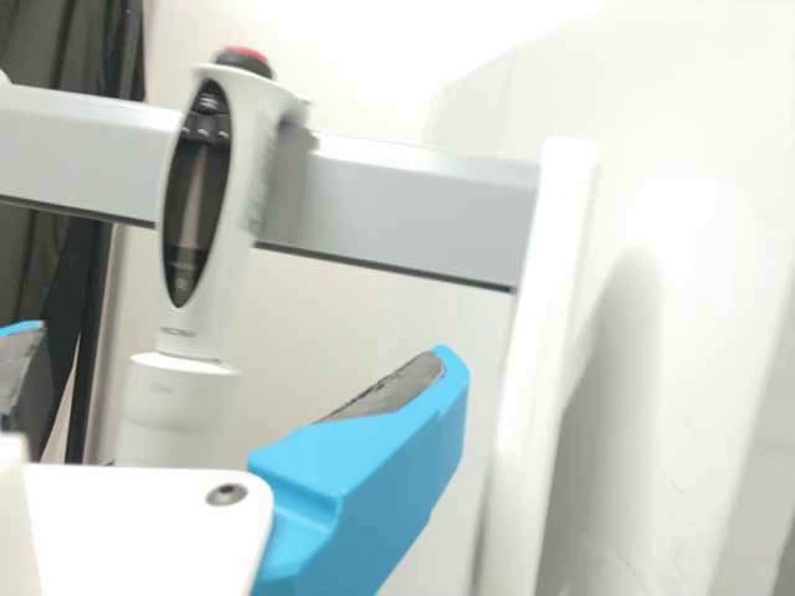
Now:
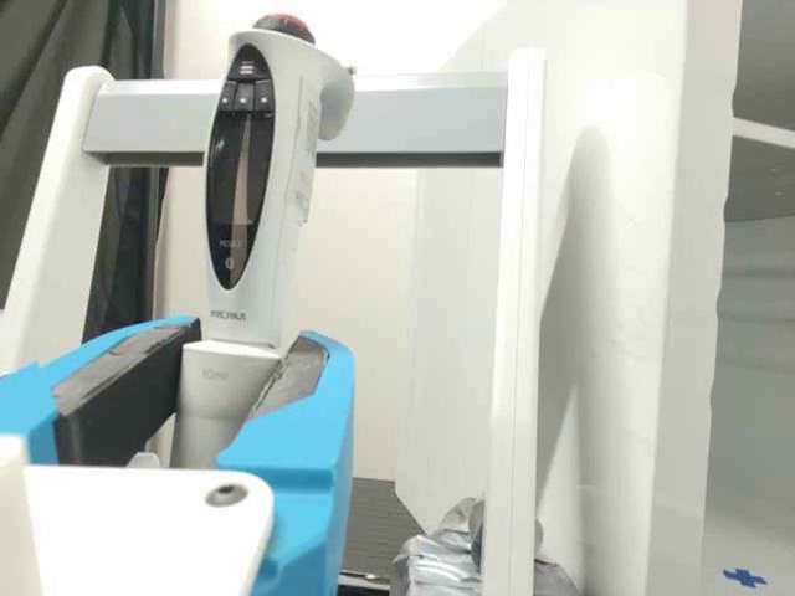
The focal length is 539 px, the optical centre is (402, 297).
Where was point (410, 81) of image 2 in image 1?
[401, 156]
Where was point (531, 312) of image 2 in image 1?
[526, 549]
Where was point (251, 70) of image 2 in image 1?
moved
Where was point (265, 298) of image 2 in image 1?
moved
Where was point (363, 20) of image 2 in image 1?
out of view
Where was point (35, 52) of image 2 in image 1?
out of view
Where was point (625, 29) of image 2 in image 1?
[716, 133]
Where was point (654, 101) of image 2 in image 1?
[746, 260]
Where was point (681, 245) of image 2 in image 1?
[753, 482]
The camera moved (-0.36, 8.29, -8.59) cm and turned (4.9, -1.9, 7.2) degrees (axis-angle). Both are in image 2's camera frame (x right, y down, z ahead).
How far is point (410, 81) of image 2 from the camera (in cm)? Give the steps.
In image 1: (401, 156)
Lens distortion: small
Corrected for the turn = (401, 156) rotated by (-4.9, 1.9, -7.2) degrees = (404, 204)
Disparity in y = 204 - 81 = 123 px
Pixels from centre = 204 - 297 = -93 px
Depth = (focal length * move down - pixels from centre * move ahead) / disparity = (539 * 8.29 - (-93) * (-8.59)) / 123 = (4468.31 - 798.87) / 123 = 3669.44 / 123 = 29.8 cm
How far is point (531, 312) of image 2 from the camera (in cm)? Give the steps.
In image 1: (526, 549)
Lens distortion: small
Corrected for the turn = (526, 549) rotated by (-4.9, 1.9, -7.2) degrees = (586, 590)
Disparity in y = 590 - 312 = 278 px
Pixels from centre = 590 - 297 = 293 px
Depth = (focal length * move down - pixels from centre * move ahead) / disparity = (539 * 8.29 - 293 * (-8.59)) / 278 = (4468.31 - (-2516.87)) / 278 = 6985.18 / 278 = 25.1 cm
